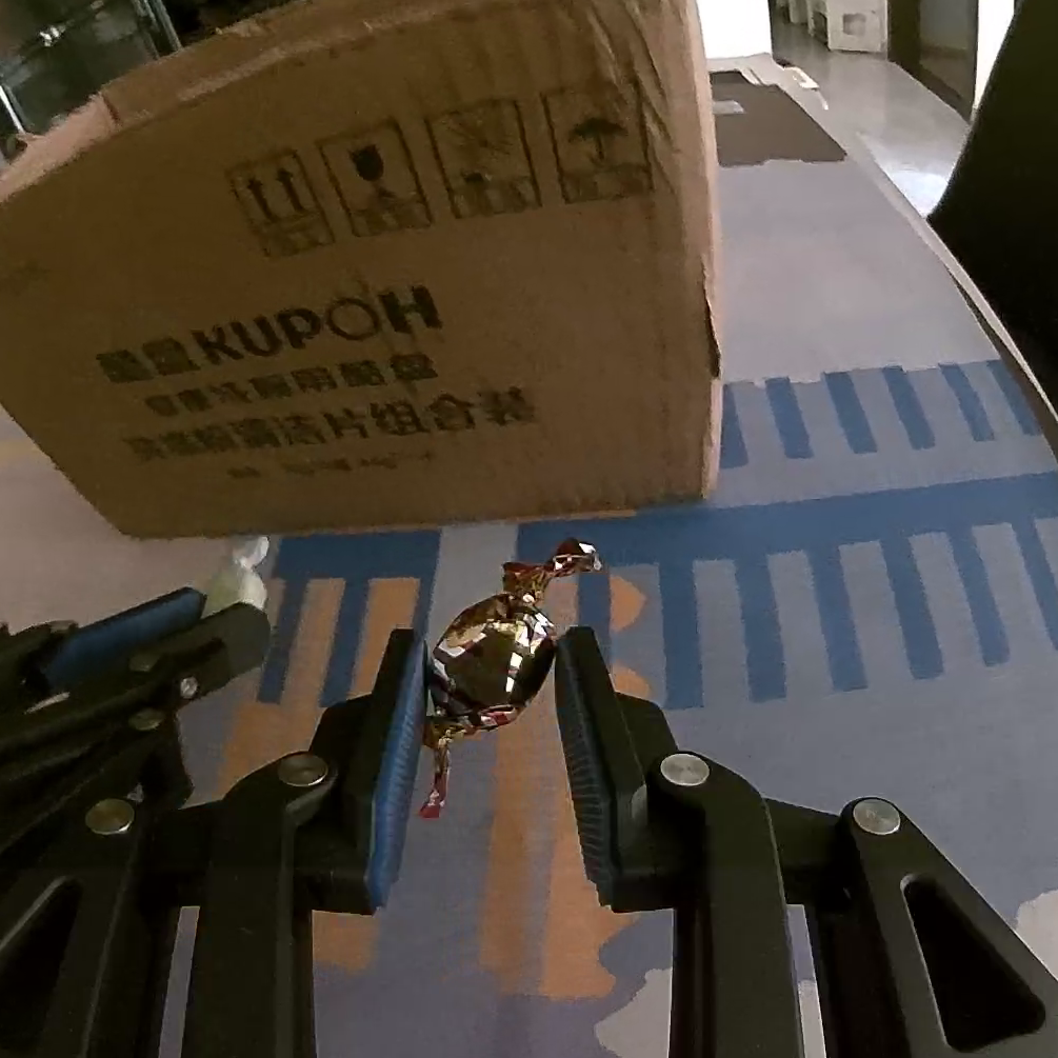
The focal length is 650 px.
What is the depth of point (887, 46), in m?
2.294
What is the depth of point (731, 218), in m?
0.292
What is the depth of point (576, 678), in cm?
9.9
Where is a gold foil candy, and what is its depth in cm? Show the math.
Location: (493, 664)
Edges: (444, 630), (531, 699)
Size in the image = √((531 - 444)² + (699 - 630)²) = 111 px
Physical size ≈ 2.0 cm
Depth = focal length × physical size / size in the image = 650 × 2.0 / 111 = 11.7 cm
